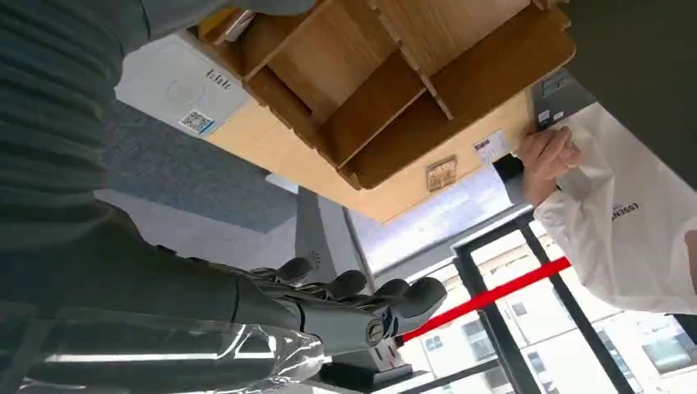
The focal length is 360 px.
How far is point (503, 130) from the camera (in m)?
0.578
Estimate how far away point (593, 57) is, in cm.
31.3
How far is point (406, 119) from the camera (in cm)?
31.0
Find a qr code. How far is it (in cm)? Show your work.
Position in the image: (195, 121)
Edge pixels: (186, 116), (209, 128)
Apparent size = sqrt((209 - 186)^2 + (128 - 116)^2) = 26 px
Actual size ≈ 2.3 cm
Distance from the camera = focal length * actual size / apparent size = 360 * 2.3 / 26 = 31.8 cm
